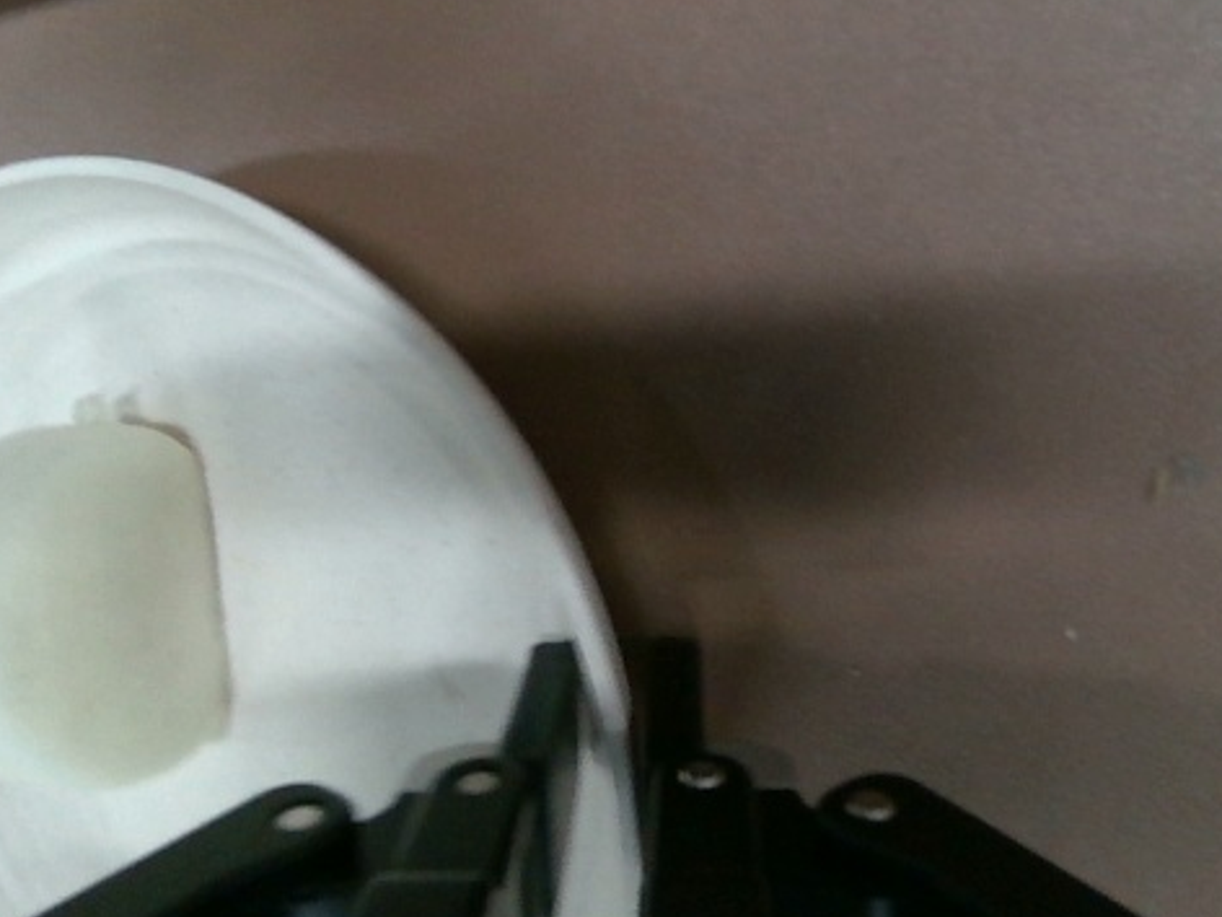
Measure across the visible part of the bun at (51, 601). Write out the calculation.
Physical span ≈ 6.1 cm
Opposite edges: (33, 430), (72, 791)
Span in the image = sqrt((72 - 33)^2 + (791 - 430)^2) = 363 px
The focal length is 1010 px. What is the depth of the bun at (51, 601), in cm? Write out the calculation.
Distance from the camera = focal length * physical span / span in the image = 1010 * 6.1 / 363 = 17.0 cm
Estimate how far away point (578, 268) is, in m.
0.158
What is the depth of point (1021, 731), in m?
0.140
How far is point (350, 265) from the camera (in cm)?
15.8
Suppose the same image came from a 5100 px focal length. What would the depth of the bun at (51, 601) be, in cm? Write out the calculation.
Distance from the camera = focal length * physical span / span in the image = 5100 * 6.1 / 363 = 85.7 cm
